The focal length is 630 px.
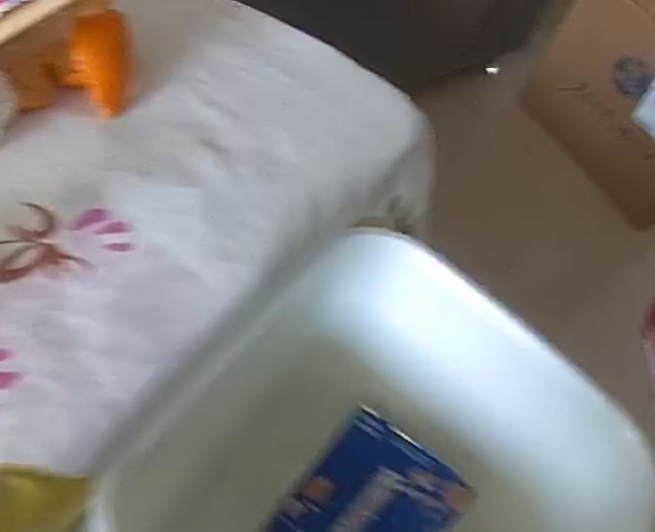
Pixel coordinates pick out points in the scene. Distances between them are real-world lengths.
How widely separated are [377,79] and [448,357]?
0.519 ft

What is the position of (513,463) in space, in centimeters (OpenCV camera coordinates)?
(11.6, 11.5, 35.4)

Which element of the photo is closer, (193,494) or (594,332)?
(193,494)

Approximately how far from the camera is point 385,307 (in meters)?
0.35

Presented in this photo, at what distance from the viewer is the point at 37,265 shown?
191mm

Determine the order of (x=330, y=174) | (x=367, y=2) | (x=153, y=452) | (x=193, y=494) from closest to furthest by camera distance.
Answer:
(x=153, y=452) → (x=330, y=174) → (x=193, y=494) → (x=367, y=2)

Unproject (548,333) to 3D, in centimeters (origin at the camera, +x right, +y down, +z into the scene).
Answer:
(26.8, 7.2, 71.8)

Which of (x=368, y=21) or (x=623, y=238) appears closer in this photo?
(x=368, y=21)

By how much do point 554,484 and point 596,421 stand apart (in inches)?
2.22

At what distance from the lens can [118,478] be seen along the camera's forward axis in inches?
7.81

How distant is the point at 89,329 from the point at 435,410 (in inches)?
9.67

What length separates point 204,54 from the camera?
0.30m

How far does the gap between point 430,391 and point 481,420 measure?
1.42 inches

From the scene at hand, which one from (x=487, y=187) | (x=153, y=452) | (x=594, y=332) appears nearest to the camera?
(x=153, y=452)

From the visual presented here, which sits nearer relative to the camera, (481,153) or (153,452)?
(153,452)

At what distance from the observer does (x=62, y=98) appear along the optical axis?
251 mm

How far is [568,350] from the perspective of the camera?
712mm

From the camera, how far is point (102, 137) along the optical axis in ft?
0.79

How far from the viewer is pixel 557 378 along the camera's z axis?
311mm

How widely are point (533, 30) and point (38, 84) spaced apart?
1117 mm

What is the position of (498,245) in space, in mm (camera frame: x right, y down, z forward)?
(219, -32, 783)

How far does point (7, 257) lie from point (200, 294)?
6.7cm

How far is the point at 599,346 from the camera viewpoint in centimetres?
74.0
